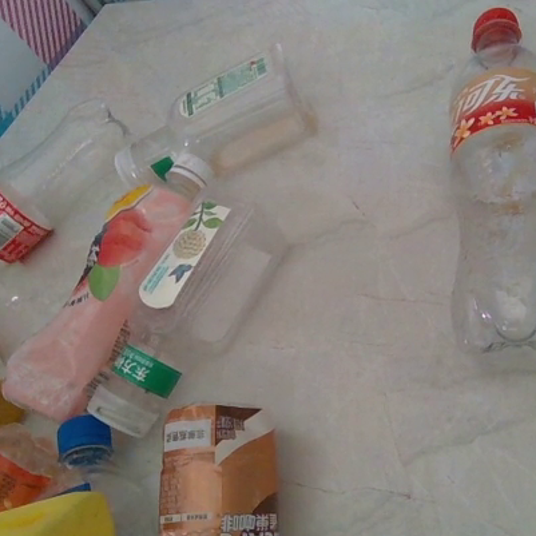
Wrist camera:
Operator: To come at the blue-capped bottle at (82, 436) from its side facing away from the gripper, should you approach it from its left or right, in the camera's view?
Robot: left
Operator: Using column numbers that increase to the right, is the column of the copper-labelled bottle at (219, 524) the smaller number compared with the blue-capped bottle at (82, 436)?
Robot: no
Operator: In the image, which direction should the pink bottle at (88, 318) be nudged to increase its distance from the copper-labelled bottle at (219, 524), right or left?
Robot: left
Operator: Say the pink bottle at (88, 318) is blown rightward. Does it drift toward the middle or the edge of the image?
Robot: the middle
